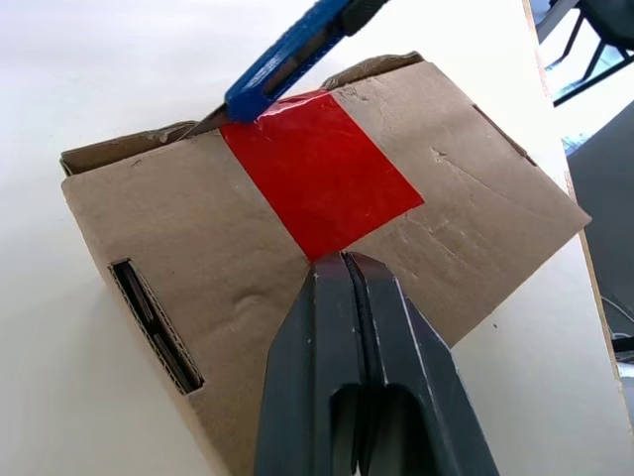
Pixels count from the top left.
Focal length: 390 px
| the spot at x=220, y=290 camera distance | 95 mm |
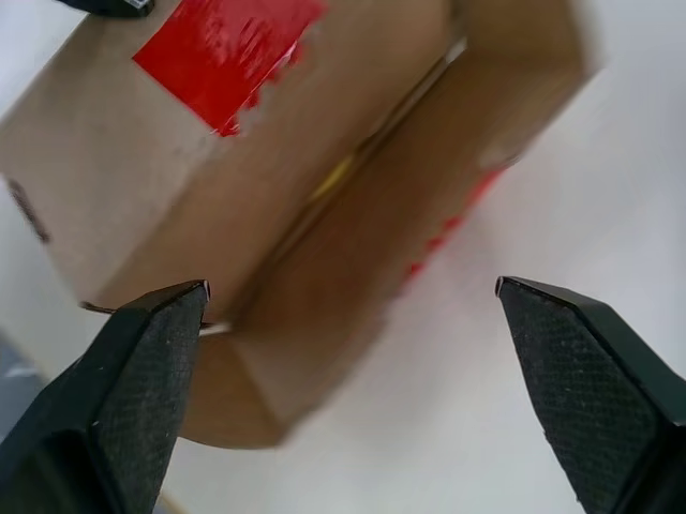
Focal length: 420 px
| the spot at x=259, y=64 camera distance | 120 mm |
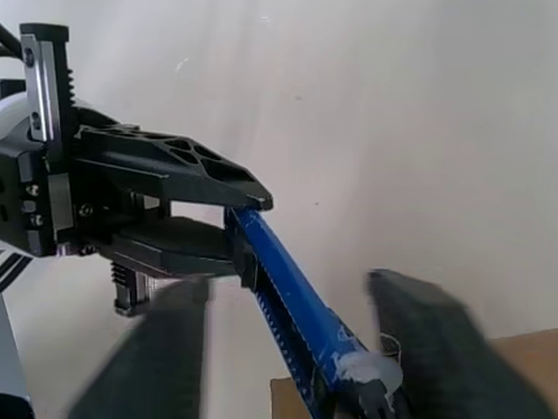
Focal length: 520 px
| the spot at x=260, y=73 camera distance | 322 mm |
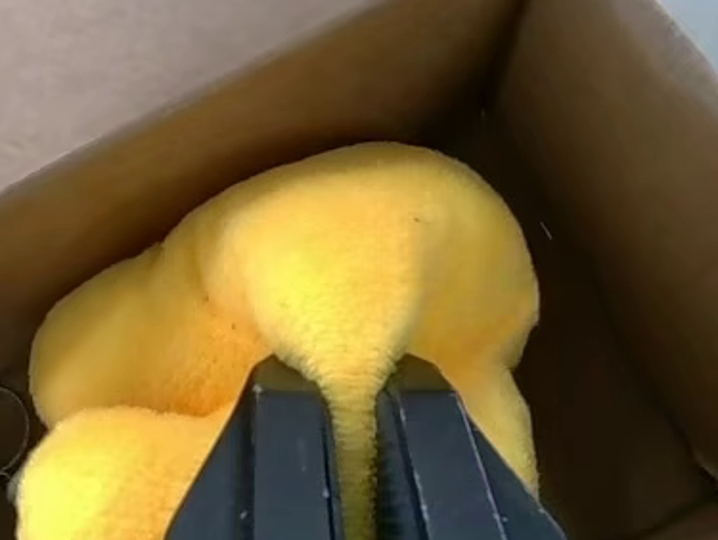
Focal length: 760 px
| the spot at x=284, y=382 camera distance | 79 mm |
